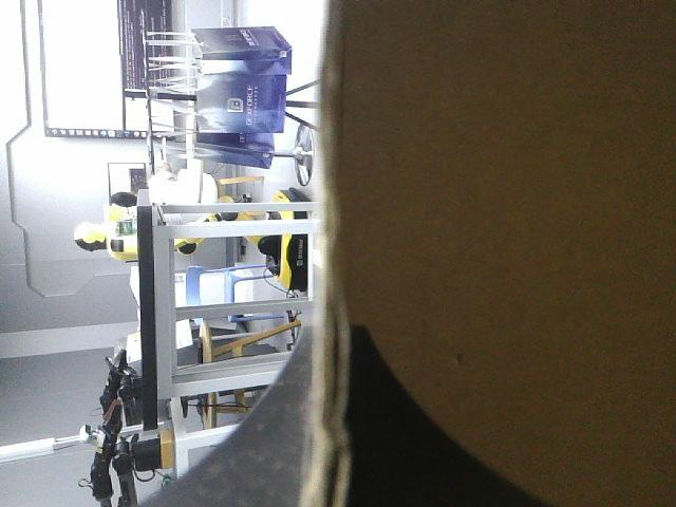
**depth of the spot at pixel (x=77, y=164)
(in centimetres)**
557.6

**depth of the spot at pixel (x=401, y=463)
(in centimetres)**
6.7

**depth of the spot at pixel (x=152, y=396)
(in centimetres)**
206.3

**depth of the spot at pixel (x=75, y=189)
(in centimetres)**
561.7

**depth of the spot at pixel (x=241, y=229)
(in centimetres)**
205.9

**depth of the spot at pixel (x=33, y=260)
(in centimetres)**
565.2

